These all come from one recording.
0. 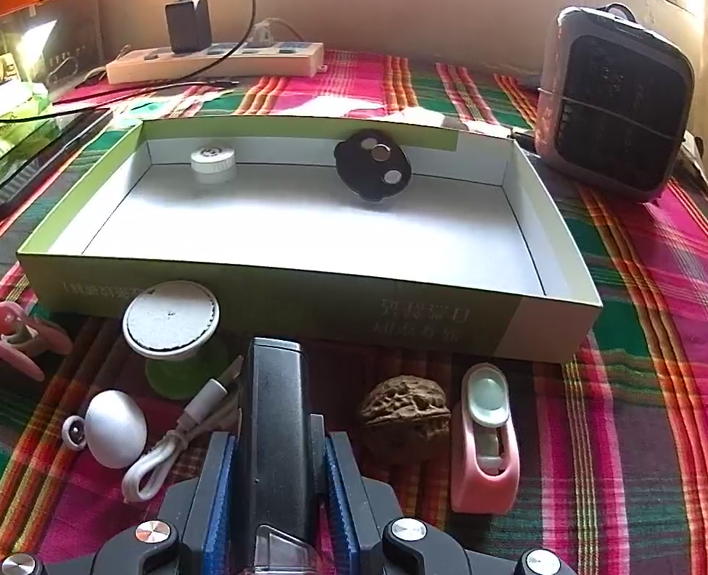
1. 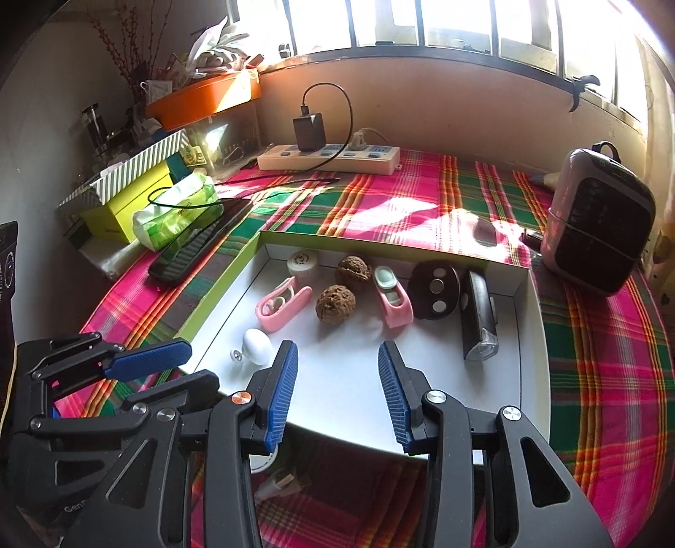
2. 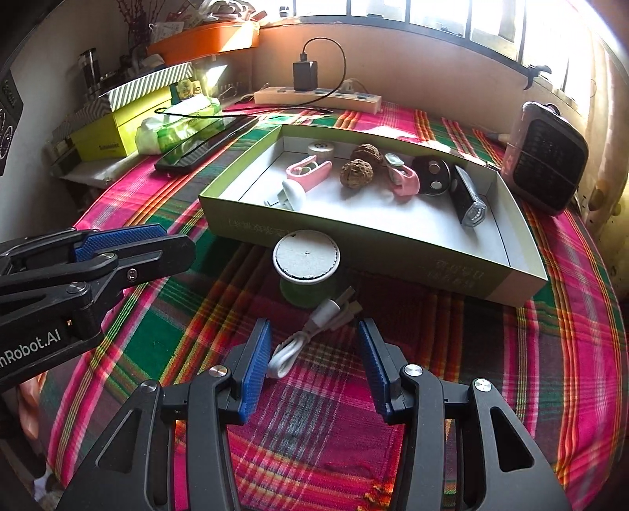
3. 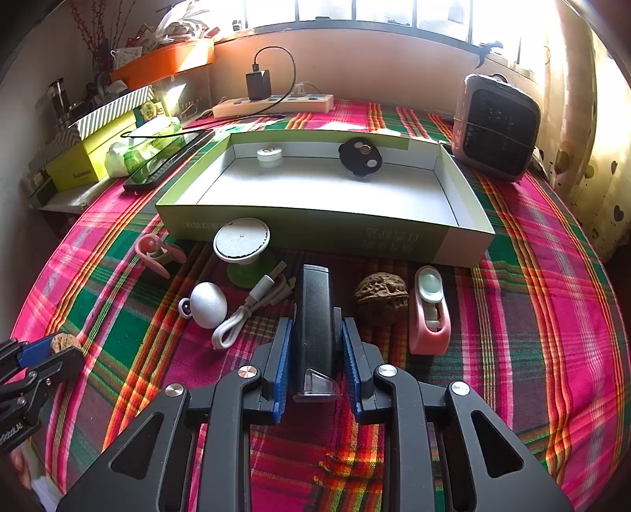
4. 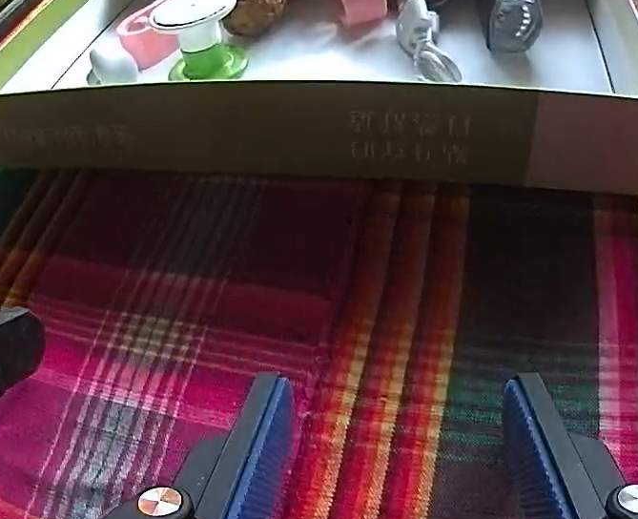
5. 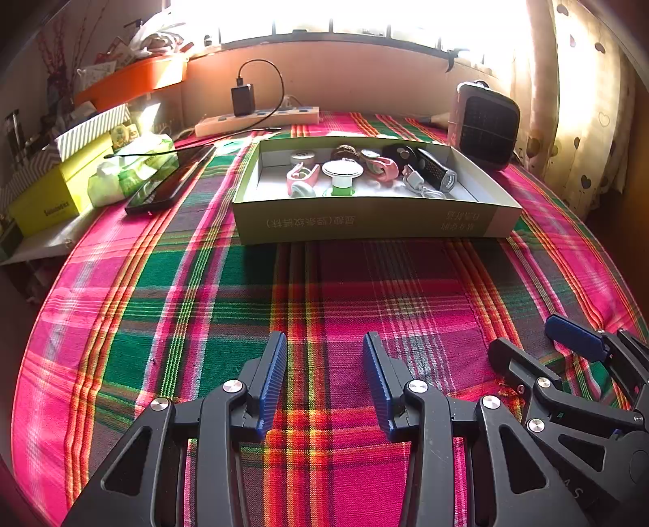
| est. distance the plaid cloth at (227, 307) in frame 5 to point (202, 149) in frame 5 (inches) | 12 |
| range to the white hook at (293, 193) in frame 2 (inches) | 6 |
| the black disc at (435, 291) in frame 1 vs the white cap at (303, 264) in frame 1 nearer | black disc |
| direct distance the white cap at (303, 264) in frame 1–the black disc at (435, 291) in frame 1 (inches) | 4 |
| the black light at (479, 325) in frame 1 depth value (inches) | 6 |
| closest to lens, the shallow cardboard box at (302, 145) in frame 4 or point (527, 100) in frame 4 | point (527, 100) in frame 4 |
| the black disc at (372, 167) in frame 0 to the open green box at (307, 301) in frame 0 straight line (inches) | 5 |
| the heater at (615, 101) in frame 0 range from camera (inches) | 10 |
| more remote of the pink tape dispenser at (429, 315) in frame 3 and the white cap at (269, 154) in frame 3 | white cap |
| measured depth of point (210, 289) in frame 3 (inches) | 5 |
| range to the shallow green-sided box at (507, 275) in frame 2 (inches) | 4 |
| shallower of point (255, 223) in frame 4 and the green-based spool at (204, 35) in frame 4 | point (255, 223) in frame 4 |
